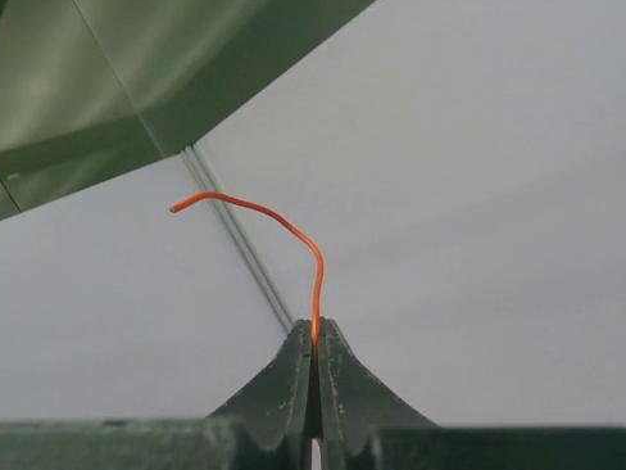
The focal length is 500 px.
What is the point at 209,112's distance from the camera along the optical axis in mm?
2269

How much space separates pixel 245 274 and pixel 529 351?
0.65 meters

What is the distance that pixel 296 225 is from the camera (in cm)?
108.0

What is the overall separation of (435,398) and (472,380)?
112mm

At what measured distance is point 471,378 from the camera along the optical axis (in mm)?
977

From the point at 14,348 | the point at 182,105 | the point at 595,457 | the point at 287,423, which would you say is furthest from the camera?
the point at 182,105

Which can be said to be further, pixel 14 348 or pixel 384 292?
pixel 384 292

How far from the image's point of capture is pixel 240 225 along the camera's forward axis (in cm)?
117.8

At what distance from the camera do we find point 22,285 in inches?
33.90

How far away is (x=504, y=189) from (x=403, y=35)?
28.8 cm

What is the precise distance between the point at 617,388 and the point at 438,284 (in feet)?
1.13

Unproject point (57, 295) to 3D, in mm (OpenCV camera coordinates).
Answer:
(-459, 110, 894)

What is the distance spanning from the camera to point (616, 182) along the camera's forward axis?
2.298 feet

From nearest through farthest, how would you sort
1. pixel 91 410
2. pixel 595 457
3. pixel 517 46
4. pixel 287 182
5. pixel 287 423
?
pixel 595 457 → pixel 287 423 → pixel 517 46 → pixel 91 410 → pixel 287 182

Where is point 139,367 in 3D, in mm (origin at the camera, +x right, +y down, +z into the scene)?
(-338, 259, 960)

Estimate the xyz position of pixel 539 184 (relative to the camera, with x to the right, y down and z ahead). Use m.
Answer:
(0.345, -0.077, 0.761)

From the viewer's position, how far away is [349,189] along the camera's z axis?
964mm

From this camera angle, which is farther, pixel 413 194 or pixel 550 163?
pixel 413 194

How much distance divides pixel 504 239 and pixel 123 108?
2.27m

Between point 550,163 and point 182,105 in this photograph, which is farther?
point 182,105

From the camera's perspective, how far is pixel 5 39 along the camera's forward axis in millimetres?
2957

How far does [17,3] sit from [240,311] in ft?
8.50

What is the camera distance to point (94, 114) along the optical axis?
2742 millimetres
